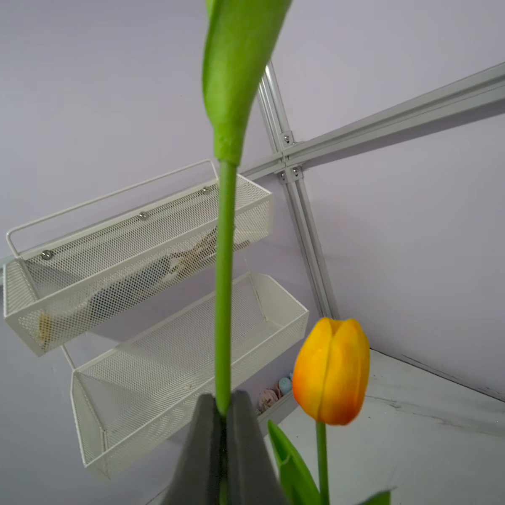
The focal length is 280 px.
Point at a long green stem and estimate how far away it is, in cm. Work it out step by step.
Location: (227, 169)
Endpoints: (221, 415), (227, 162)
Apparent size = sqrt((227 - 221)**2 + (415 - 162)**2) = 253 px
Real size ~ 6.8 cm
Distance from the camera = focal length * real size / apparent size = 280 * 6.8 / 253 = 7.5 cm
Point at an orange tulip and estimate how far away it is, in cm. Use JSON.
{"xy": [330, 372], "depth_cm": 12.1}
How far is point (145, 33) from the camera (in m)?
0.45
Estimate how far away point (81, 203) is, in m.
0.41
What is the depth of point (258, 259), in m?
0.57
